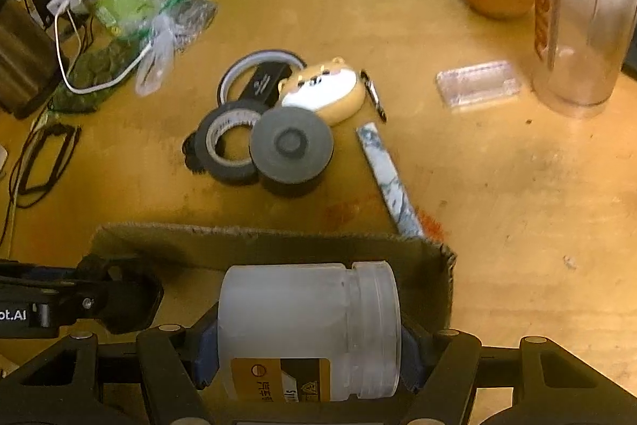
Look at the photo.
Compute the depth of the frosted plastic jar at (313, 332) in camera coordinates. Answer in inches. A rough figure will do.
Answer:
Looking through the camera, the frosted plastic jar at (313, 332) is about 4in away.
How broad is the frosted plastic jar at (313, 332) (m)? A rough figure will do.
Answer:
The frosted plastic jar at (313, 332) measures 0.05m across.
